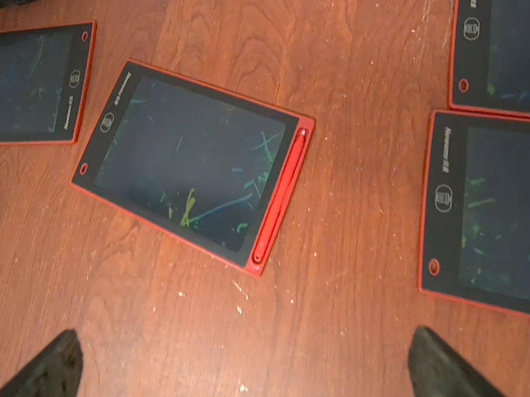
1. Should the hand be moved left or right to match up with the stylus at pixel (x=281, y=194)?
Right
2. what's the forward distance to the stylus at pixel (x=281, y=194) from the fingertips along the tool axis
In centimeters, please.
Approx. 20.7 centimeters
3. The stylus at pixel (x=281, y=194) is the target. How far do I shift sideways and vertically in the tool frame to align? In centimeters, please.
Right 2.7 centimeters, then down 8.8 centimeters
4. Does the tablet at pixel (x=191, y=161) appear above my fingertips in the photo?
Yes
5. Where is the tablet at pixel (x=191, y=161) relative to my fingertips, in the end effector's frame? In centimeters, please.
Left 5.9 centimeters, then down 7.6 centimeters, then forward 24.2 centimeters
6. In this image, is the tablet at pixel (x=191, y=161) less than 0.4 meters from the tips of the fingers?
Yes
